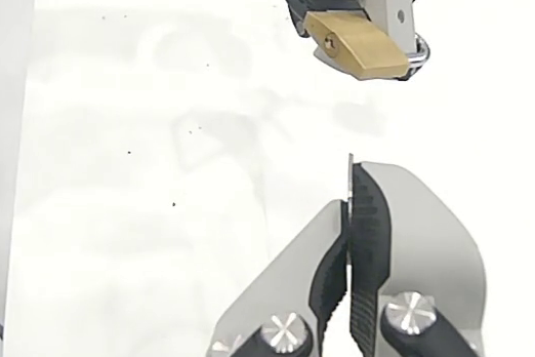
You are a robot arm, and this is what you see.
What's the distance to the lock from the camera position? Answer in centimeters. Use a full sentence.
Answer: The estimated depth of the lock from the camera is 22.5 centimeters.
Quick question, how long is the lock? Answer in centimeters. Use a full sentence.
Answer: The span of the lock along its longest direction is 5.4 centimeters.
